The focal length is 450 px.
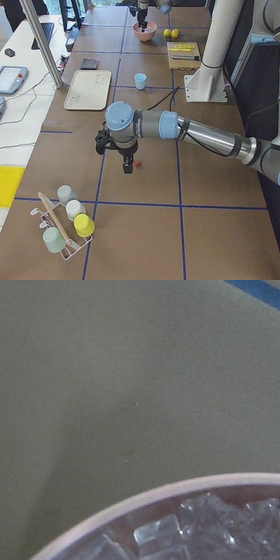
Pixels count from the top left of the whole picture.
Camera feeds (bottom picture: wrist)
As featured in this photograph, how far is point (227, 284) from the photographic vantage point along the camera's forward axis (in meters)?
0.239

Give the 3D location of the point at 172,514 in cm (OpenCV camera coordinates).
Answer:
(1.4, 4.0, 18.8)

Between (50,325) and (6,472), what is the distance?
7.9 centimetres

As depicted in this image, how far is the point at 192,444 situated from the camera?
0.777ft

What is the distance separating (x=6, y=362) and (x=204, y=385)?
10.4 centimetres

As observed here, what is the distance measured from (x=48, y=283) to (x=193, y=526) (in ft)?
0.478

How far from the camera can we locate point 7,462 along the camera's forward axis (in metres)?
0.238

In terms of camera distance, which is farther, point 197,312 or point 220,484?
point 197,312

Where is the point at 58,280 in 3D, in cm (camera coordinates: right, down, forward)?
(-4.2, -7.3, 24.0)

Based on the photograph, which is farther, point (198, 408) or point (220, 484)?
point (198, 408)

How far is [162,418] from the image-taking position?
0.779 ft

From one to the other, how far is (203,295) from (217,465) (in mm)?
91

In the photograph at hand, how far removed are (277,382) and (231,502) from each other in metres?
0.086

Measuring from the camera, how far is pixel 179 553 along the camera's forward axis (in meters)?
0.187

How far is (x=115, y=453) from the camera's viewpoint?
237mm

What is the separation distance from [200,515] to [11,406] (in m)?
0.116

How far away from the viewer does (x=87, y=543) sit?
0.182 metres

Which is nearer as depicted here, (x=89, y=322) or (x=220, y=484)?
(x=220, y=484)

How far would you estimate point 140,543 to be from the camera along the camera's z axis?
187mm

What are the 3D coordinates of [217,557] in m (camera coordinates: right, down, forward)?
(0.032, 0.058, 0.186)

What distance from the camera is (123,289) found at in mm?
240
